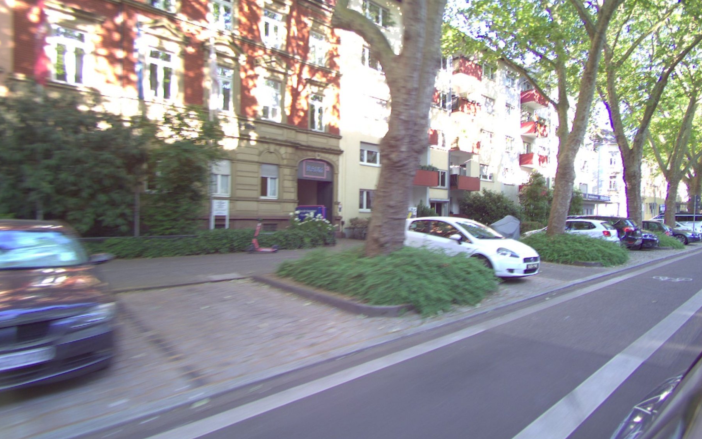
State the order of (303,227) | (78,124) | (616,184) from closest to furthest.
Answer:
(78,124) → (303,227) → (616,184)

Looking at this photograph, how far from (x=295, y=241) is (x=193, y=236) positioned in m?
3.94

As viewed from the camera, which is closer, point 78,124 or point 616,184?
point 78,124

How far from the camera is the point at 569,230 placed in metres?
17.1

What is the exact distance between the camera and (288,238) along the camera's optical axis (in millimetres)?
14953

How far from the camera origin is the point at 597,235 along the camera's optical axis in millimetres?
16338

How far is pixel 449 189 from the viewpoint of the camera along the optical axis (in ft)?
93.9

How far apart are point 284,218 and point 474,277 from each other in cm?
1275

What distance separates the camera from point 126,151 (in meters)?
10.8

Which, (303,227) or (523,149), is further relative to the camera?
(523,149)

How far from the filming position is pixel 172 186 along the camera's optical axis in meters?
12.4

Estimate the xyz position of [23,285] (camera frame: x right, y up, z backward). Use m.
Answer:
(-2.98, -0.58, -3.39)

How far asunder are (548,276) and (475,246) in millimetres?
2265

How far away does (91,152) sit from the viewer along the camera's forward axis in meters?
10.3

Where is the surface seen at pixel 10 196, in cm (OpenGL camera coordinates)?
(-909, 59, -992)

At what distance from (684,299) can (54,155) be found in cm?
1412

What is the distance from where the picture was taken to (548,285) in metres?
8.90

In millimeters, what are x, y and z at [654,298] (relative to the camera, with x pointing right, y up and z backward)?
(5711, -1429, -7446)

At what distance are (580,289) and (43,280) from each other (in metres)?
9.40

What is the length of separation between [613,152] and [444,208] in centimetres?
4594

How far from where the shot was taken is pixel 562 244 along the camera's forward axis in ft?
45.3

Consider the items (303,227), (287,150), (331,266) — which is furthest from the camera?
(287,150)

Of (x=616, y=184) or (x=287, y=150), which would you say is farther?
(x=616, y=184)
